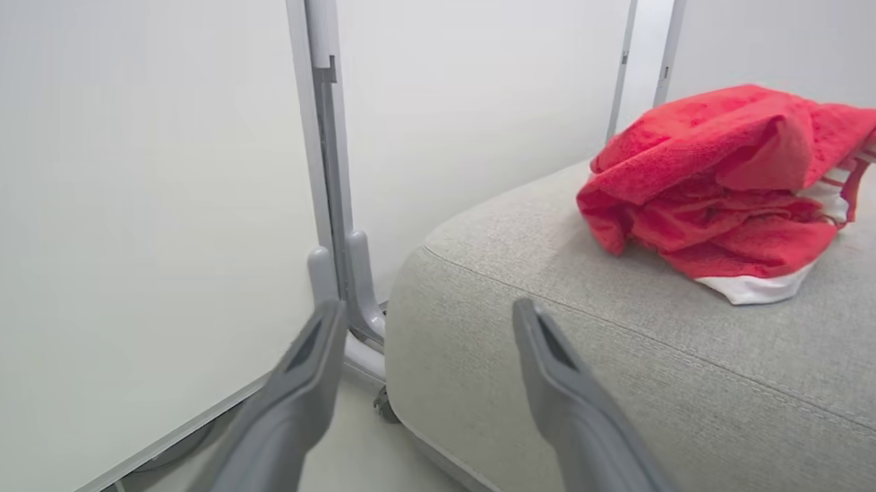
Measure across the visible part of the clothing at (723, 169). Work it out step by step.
True span ≈ 17.9 cm
Edges: (626, 129), (850, 222)
Apparent span = √((850 − 626)² + (222 − 129)²) = 243 px
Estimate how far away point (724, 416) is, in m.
0.275
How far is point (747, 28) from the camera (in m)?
1.100
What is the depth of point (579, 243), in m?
0.397
